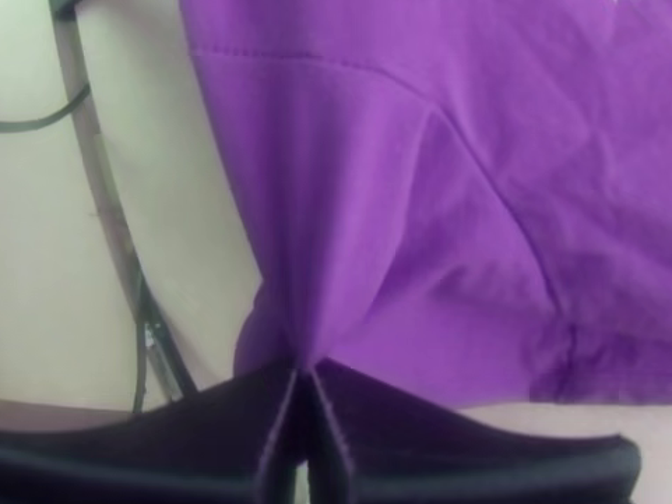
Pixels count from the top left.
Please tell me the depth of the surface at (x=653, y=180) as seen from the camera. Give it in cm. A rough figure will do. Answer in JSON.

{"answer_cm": 15}

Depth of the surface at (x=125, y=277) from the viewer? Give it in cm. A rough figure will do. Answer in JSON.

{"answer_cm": 24}

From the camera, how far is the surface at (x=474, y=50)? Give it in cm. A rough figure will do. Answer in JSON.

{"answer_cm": 16}

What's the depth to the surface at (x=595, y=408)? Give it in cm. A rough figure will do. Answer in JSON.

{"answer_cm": 18}

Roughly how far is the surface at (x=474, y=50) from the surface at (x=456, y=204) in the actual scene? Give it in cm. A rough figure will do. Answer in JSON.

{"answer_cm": 6}

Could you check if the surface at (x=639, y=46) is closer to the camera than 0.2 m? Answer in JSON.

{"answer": true}

